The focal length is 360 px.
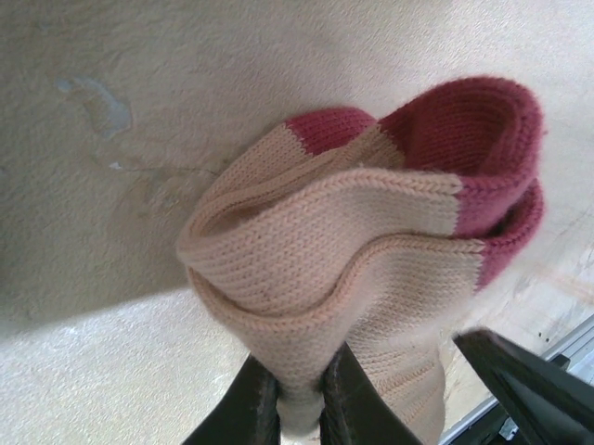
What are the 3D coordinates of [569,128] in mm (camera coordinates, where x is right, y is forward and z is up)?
(153, 198, 51)

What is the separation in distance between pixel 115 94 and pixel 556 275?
1.078 feet

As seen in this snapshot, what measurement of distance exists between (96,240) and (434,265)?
7.6 centimetres

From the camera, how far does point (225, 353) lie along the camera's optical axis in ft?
0.401

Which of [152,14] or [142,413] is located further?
[142,413]

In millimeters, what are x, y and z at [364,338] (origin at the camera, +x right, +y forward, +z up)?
(17, 87, -29)

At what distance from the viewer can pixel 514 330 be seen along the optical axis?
278 millimetres

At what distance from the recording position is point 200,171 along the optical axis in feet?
0.305

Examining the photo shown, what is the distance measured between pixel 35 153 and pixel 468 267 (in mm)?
88

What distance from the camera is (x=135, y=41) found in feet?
0.244

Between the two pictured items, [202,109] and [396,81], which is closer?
[202,109]

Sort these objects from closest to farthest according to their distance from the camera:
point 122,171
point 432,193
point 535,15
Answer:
point 432,193, point 122,171, point 535,15

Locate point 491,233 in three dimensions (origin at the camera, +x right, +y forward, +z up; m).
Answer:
(0.037, 0.067, -0.002)

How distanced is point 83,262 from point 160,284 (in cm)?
2.0

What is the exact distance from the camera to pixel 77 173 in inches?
3.07

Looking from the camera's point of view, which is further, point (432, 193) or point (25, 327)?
point (25, 327)

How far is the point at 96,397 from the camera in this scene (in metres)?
0.102

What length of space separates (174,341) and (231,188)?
2.02 inches

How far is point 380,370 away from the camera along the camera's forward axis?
0.098 meters

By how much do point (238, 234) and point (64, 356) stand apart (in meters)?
0.068

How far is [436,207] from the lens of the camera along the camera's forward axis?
61mm

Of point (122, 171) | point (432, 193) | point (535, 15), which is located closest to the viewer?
point (432, 193)

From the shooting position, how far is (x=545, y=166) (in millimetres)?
199
